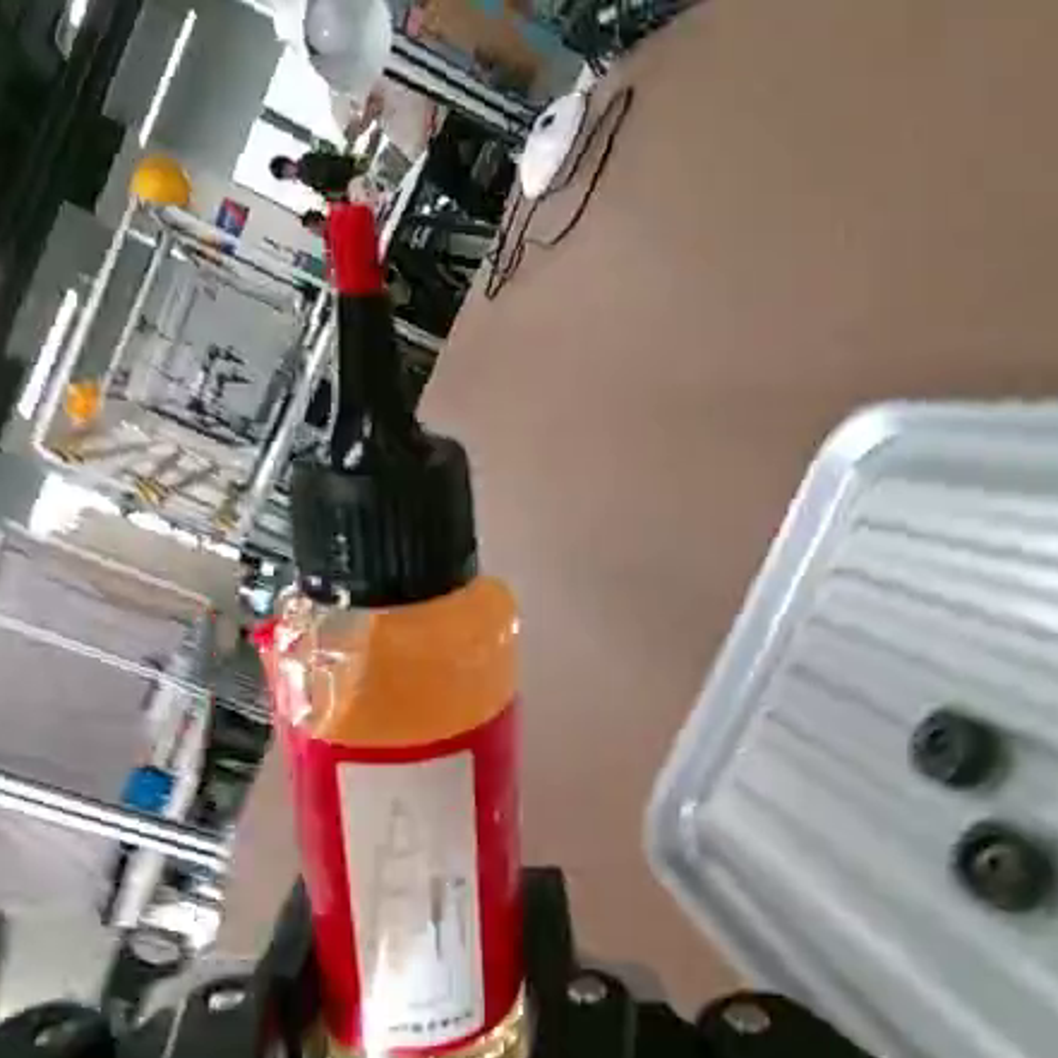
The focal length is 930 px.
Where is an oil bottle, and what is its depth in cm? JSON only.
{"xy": [392, 660], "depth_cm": 10.5}
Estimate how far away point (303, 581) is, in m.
0.11
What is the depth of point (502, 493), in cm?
79.8
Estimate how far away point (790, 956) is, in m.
0.29
